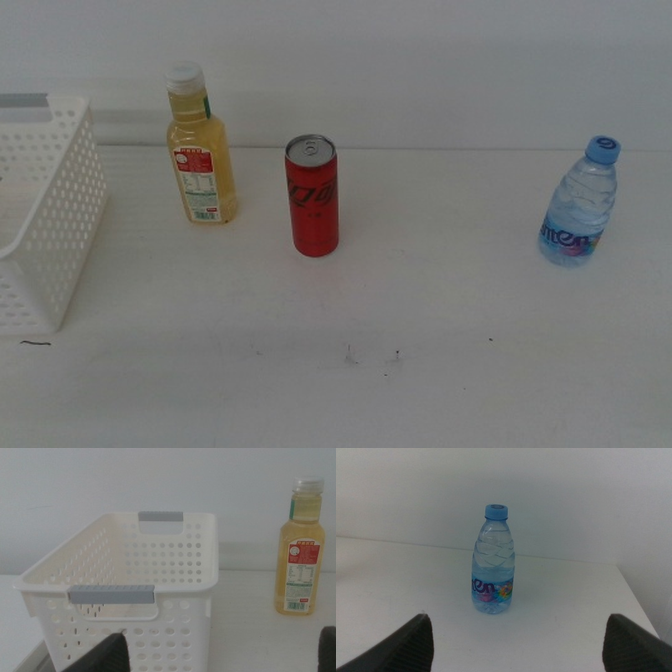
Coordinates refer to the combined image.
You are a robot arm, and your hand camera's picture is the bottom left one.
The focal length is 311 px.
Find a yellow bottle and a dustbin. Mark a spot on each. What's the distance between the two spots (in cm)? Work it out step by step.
Yellow bottle: pixel (301, 551), depth ≈ 44.0 cm
Dustbin: pixel (176, 620), depth ≈ 28.3 cm
Gap in the image plane ≈ 17.3 cm
Depth gap = 44.0 - 28.3 = 15.7 cm
Distance = sqrt(gap in the image plane^2 + depth gap^2) = sqrt(17.3^2 + 15.7^2) = 23.4 cm
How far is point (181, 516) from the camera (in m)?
0.495
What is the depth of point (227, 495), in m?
0.587
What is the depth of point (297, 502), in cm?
42.8
